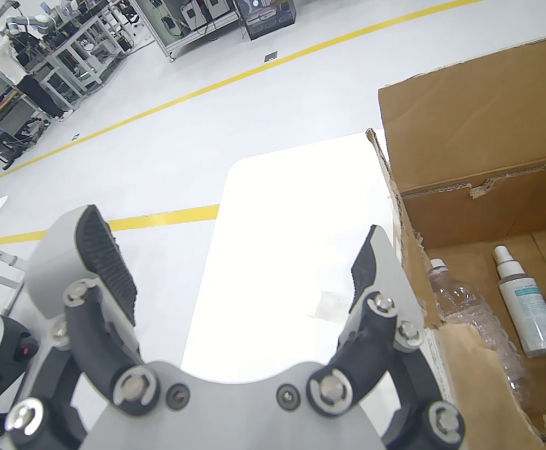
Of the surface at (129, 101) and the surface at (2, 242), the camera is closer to the surface at (2, 242).
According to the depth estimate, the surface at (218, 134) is 1.85 metres from the camera.
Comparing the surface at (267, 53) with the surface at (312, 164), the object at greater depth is the surface at (267, 53).
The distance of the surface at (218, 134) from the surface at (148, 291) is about 1.18 metres.
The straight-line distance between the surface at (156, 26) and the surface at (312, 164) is 3.39 metres.
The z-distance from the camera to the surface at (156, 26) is 2.73 metres.
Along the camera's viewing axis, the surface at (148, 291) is 1.35 metres out.
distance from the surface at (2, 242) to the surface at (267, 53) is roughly 3.29 metres
